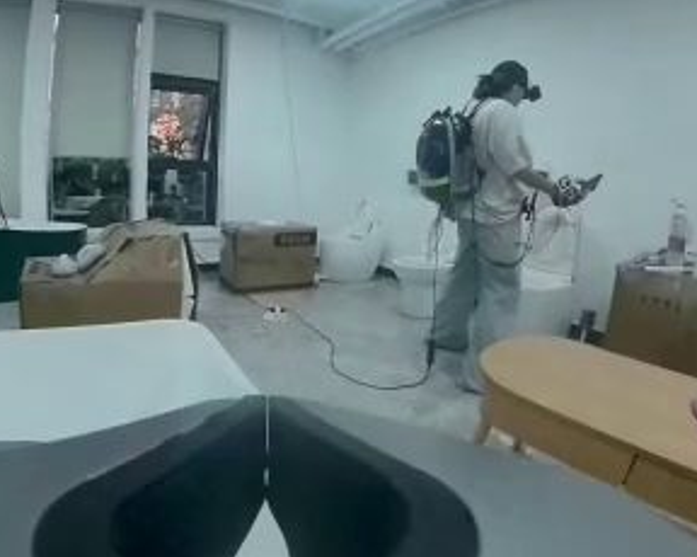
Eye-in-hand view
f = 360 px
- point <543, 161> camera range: 242 cm
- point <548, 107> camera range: 230 cm
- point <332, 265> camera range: 337 cm
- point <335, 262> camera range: 336 cm
